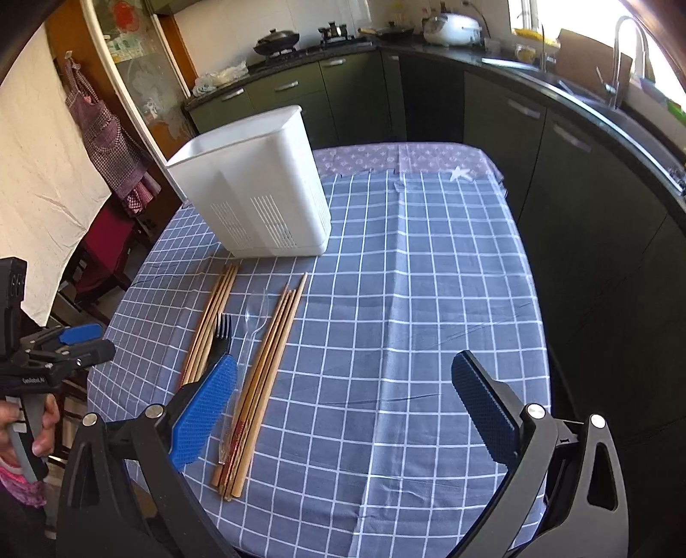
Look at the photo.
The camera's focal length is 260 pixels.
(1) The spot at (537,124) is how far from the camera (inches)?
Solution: 18.4in
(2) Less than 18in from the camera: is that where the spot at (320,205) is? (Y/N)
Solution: Y
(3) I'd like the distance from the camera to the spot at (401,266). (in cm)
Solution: 27.3cm
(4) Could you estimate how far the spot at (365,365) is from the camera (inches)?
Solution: 8.8in
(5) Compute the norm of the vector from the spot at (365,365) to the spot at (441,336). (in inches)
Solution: 2.9in
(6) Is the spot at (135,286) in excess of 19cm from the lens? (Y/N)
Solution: Y
